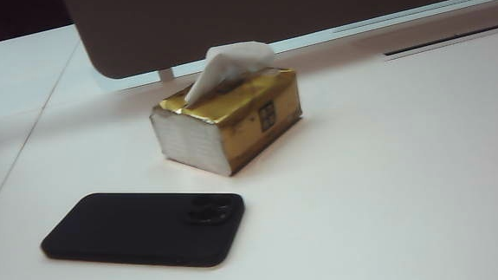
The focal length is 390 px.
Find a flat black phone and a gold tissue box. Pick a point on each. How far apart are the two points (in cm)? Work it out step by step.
Flat black phone: pixel (147, 229), depth ≈ 32.1 cm
Gold tissue box: pixel (229, 121), depth ≈ 36.3 cm
Offset across the image ≈ 11.5 cm
Depth offset = 36.3 - 32.1 = 4.2 cm
Straight-line distance = sqrt(offset across the image^2 + depth offset^2) = sqrt(11.5^2 + 4.2^2) = 12.2 cm
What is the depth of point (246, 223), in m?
0.324
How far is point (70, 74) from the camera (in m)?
0.769
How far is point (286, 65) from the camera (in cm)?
61.4
